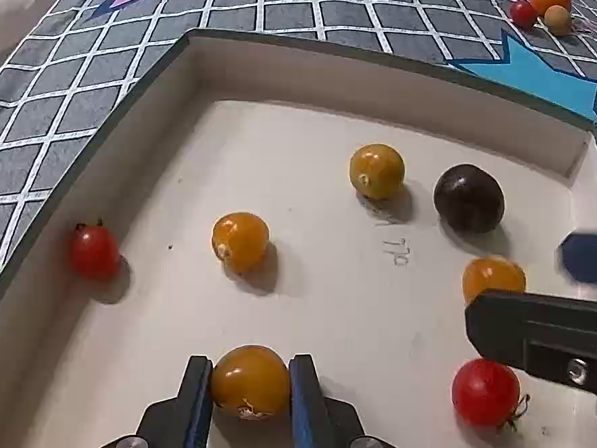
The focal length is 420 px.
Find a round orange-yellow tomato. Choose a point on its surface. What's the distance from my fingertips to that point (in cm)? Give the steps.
Where the fingertips would meet: pixel (251, 369), depth ≈ 13.1 cm
Round orange-yellow tomato: pixel (249, 382), depth ≈ 10.9 cm
Ahead = object depth − fingertip depth = 10.9 − 13.1 = -2.2 cm
Right of the fingertips ≈ -0.1 cm
Down from the fingertips ≈ -0.2 cm
Distance = √(ahead² + right² + down²) = √((-2.2)² + (-0.1)² + (-0.2)²) = 2.2 cm
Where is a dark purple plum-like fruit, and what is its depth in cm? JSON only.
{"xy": [468, 198], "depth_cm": 13.7}
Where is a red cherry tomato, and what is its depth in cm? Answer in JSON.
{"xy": [485, 392], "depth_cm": 10.4}
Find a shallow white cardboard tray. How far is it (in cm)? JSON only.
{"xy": [315, 83], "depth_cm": 18.8}
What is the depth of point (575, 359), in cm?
6.4
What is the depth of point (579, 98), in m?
0.195
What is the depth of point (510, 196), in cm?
15.9
